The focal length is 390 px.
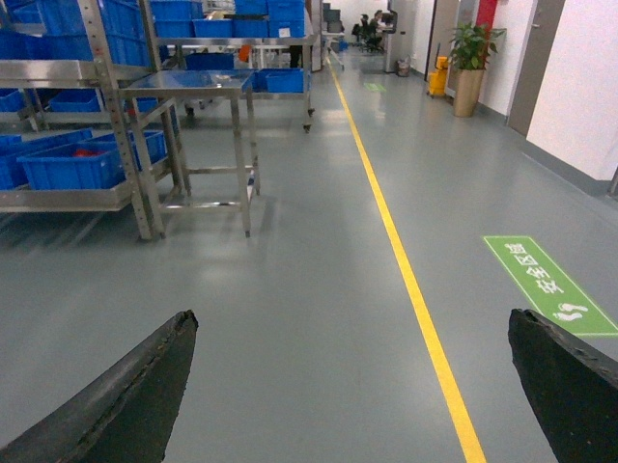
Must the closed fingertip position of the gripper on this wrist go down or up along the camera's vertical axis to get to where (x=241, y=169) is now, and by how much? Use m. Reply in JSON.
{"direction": "up", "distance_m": 0.382}

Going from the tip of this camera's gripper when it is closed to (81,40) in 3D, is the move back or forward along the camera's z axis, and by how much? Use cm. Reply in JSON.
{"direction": "forward", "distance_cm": 179.6}

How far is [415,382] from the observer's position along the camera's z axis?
1.310 meters

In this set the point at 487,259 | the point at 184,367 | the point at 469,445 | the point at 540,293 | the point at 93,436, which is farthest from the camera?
the point at 487,259

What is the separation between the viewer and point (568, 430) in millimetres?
81

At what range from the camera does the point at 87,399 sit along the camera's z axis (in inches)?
2.72

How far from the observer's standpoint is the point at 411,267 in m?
1.908

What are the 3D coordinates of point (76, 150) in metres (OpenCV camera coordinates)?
(-1.319, -0.497, 2.133)

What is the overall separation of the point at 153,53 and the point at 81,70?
758mm

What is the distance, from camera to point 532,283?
179.8cm

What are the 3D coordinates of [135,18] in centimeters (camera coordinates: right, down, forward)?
(-98.9, -122.4, 212.1)

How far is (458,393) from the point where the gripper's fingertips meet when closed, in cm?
134.9

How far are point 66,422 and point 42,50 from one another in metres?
2.649

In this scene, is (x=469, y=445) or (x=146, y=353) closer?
(x=146, y=353)

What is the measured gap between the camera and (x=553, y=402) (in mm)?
85

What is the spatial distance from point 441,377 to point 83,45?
2215 mm

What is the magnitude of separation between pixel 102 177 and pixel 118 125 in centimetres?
25.5

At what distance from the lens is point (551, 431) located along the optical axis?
0.282ft

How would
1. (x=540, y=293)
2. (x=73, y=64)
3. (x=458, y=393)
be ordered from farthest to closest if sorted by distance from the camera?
(x=540, y=293)
(x=73, y=64)
(x=458, y=393)

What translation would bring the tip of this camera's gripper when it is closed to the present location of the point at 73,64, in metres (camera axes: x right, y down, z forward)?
(-0.954, -0.716, 1.408)

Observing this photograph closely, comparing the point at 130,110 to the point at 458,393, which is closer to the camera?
the point at 458,393

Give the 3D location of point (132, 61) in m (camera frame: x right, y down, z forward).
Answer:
(-0.995, -0.979, 2.100)

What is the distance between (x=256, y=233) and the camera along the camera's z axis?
218.7 cm

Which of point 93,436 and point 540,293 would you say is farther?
point 540,293

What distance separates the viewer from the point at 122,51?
1.989 m

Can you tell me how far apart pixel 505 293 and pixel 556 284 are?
0.910 ft

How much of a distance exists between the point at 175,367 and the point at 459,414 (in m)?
1.322
